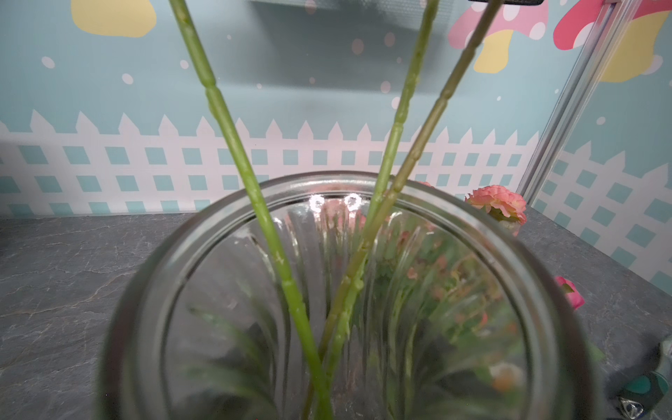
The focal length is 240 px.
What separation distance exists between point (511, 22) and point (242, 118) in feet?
1.735

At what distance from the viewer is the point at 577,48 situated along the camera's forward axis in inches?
19.11

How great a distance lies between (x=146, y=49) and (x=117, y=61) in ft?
0.155

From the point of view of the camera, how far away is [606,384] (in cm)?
24.7

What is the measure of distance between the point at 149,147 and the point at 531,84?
0.775 m

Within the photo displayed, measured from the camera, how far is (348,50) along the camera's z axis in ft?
1.348

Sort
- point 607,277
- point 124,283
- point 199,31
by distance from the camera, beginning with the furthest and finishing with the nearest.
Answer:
point 607,277, point 199,31, point 124,283

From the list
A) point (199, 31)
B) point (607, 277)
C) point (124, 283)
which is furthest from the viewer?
point (607, 277)

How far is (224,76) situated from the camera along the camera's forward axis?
15.50 inches

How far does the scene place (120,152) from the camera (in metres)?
0.416

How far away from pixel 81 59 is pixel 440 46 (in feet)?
1.933

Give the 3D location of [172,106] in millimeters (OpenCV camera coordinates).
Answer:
(-281, -158, 399)

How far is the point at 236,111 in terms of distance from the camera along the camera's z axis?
420 millimetres

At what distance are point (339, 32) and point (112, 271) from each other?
18.90 inches

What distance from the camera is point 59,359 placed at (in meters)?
0.227

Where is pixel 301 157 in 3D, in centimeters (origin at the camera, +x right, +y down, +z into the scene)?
(-7.3, -9.2, 48.1)

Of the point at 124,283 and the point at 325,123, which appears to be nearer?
the point at 124,283

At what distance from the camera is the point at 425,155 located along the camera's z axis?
53.5 cm

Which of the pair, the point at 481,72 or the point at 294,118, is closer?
the point at 294,118

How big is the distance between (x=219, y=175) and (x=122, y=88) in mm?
189

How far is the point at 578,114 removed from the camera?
0.518 m

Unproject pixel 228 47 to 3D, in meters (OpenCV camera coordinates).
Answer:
(-0.176, -0.238, 0.378)

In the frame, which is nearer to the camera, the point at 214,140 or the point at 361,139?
the point at 214,140
